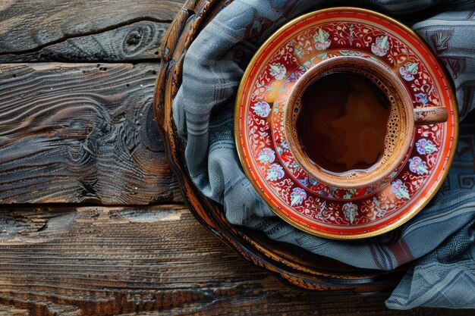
> Is the gold rim of saucer at x=411, y=211 nearer than 160 mm to the camera or not? (Y/N)
N
> Is the decorative saucer at x=273, y=139 nearer than 900 mm to the camera or not? (Y/N)
Y
> Is the coffee at x=344, y=123 nearer than 200 mm to the camera or not? (Y/N)
N
> Is the cup rim at x=379, y=167 nearer than 500 mm to the camera or not? (Y/N)
Y
> Is the spot at x=324, y=204 nearer than 300 mm to the camera or not? (Y/N)
N
